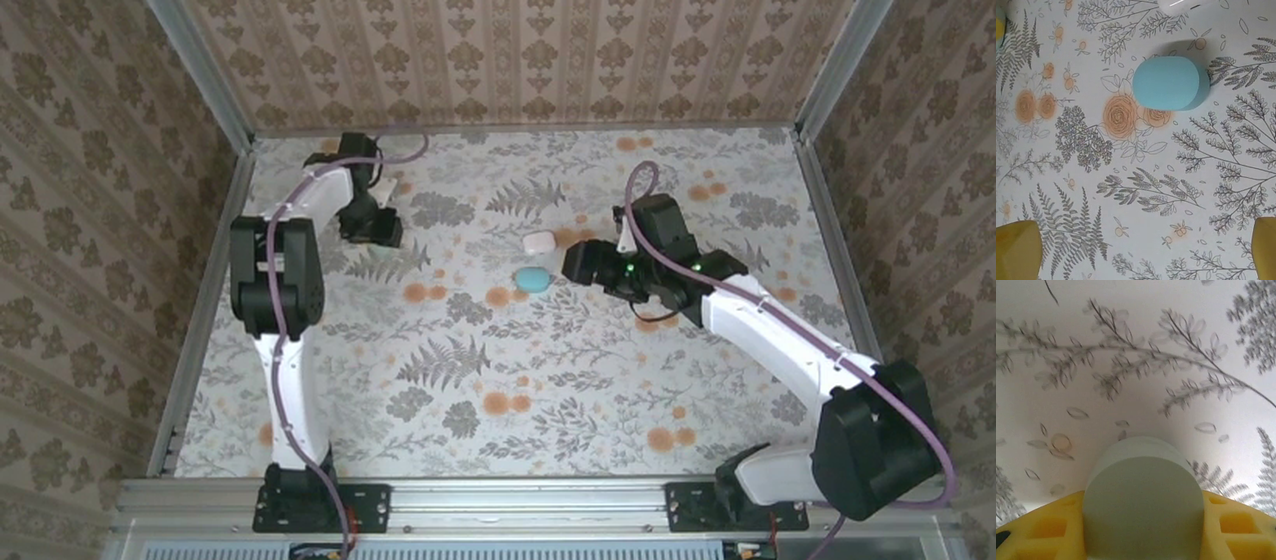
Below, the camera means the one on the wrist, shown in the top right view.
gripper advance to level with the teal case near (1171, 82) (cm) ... 15.0
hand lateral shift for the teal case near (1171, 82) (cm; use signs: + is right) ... 2.1
